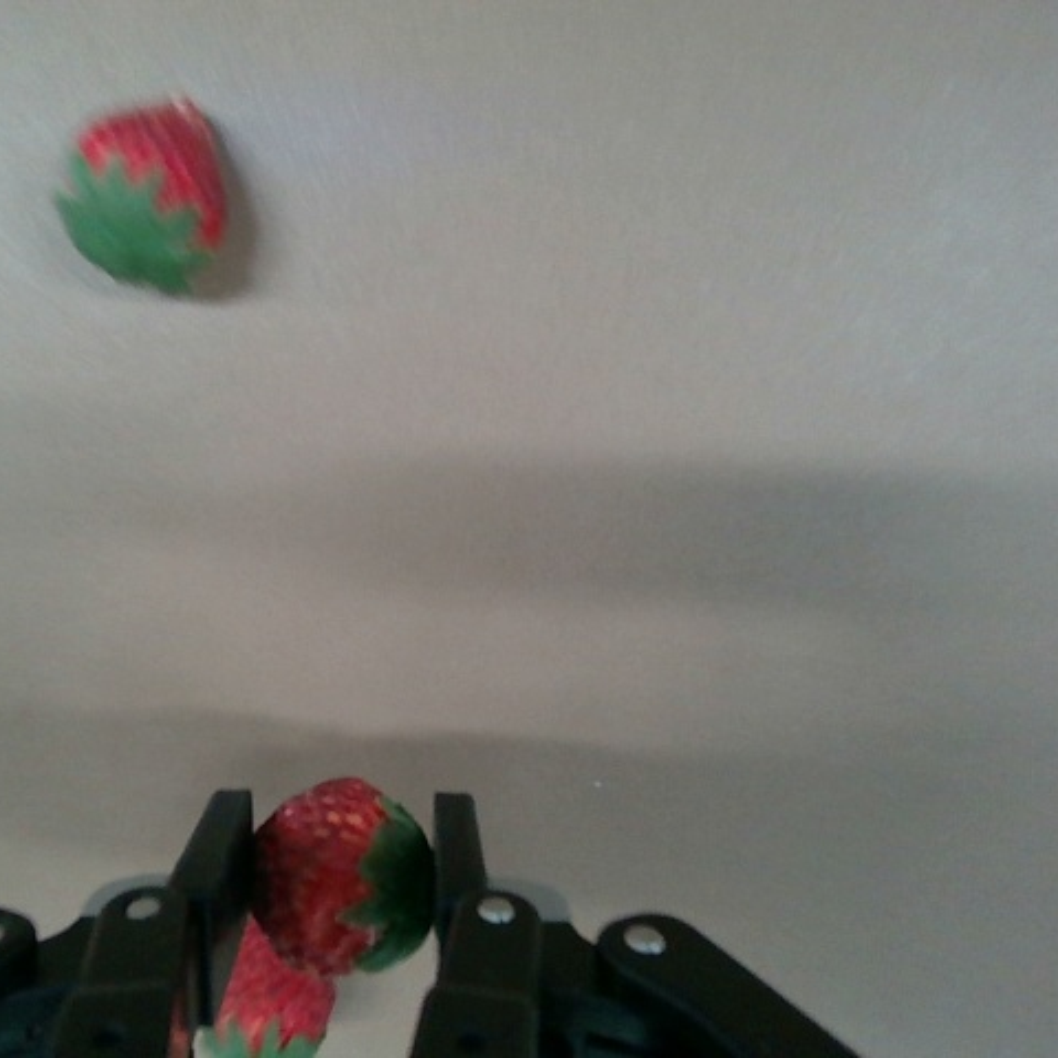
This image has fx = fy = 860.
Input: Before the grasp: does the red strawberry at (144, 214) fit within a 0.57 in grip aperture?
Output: Nope
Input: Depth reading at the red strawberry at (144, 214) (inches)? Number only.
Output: 6.0
